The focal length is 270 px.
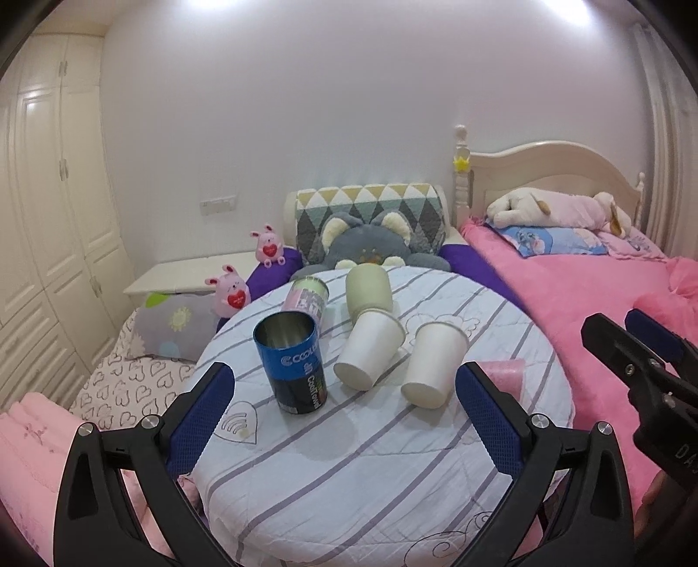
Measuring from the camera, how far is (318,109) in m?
1.072

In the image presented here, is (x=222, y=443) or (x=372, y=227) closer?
(x=222, y=443)

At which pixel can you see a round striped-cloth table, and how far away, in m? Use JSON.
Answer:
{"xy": [350, 479], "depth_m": 0.208}

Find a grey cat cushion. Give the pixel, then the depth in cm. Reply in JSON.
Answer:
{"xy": [370, 244], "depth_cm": 102.2}

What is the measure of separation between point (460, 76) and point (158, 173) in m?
1.759

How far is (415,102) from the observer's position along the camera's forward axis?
1017mm

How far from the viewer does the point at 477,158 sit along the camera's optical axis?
42.37 inches

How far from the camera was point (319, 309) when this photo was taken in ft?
1.305

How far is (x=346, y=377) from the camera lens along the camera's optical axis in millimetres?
308

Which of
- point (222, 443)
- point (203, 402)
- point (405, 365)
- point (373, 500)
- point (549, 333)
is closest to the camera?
point (203, 402)

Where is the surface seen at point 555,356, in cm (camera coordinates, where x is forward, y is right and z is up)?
(29.9, 31.6, -10.5)

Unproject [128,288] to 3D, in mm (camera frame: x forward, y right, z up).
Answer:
(1255, -1309, -17)

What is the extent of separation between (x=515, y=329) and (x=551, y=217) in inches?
39.20

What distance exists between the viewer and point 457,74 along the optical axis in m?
0.910

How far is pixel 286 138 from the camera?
1.154 meters

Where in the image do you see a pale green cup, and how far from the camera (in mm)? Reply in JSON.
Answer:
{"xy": [368, 289], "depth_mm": 411}

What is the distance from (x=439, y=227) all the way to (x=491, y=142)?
0.576 metres

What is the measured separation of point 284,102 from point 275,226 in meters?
0.662

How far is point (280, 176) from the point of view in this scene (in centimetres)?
125.4

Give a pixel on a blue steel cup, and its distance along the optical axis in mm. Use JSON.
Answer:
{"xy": [293, 364], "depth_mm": 246}

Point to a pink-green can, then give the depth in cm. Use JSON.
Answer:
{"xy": [304, 298], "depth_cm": 39.6}

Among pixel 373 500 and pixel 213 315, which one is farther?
pixel 213 315
